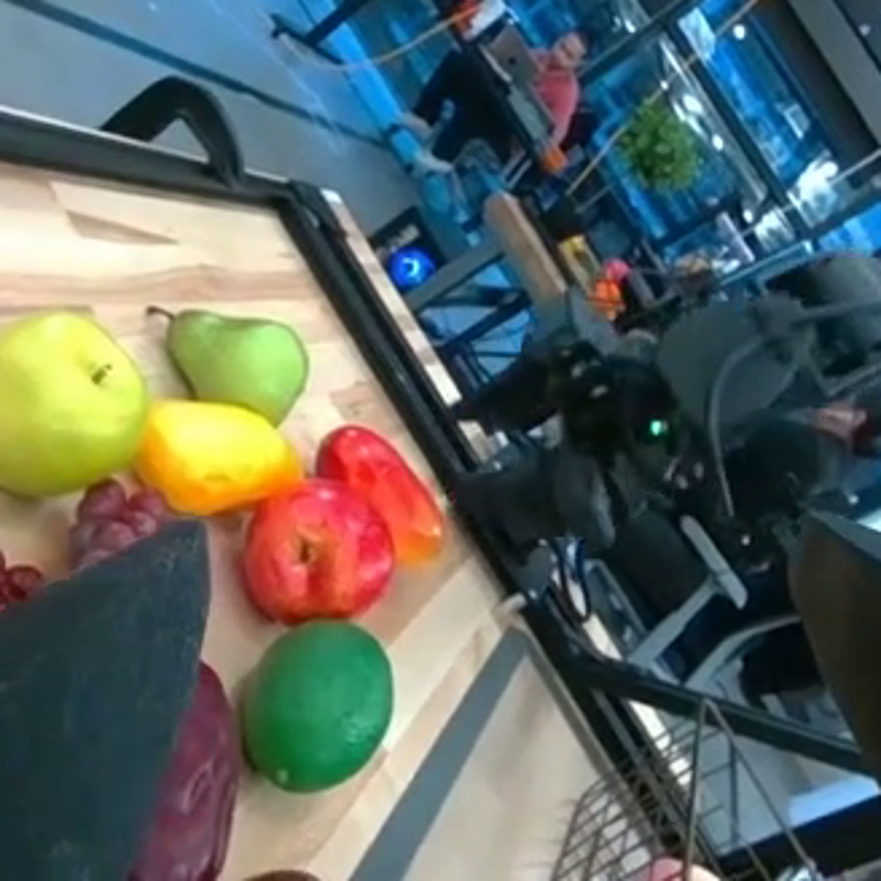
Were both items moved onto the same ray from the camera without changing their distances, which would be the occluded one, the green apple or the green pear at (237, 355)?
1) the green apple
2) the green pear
2) the green pear
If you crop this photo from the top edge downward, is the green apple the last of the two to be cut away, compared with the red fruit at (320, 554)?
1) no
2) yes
1) no
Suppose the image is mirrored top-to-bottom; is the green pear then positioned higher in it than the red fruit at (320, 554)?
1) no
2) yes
1) no
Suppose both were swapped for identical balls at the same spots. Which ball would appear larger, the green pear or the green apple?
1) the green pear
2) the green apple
2) the green apple
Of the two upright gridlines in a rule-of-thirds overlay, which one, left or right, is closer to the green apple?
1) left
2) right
1) left
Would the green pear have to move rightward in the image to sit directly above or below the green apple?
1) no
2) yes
1) no
